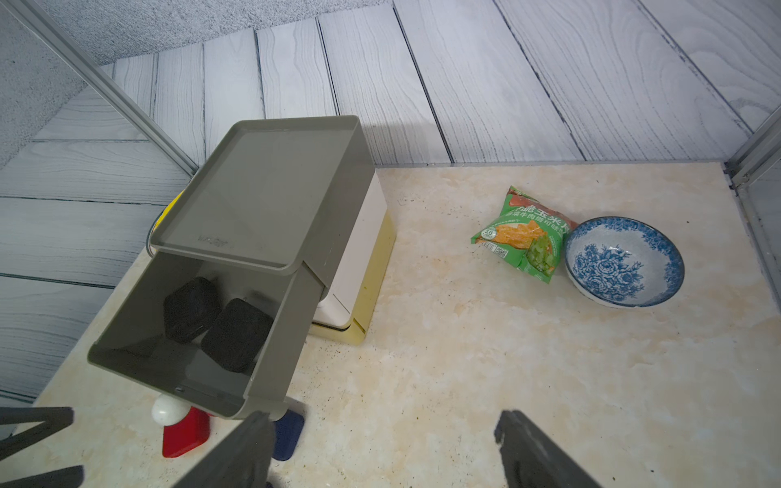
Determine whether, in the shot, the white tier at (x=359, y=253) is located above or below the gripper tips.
Above
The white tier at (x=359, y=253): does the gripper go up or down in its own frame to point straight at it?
Down
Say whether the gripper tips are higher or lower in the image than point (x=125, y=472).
Higher
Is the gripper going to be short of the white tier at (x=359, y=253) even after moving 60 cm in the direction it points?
No
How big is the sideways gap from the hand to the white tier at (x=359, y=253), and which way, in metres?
Left by 0.037 m
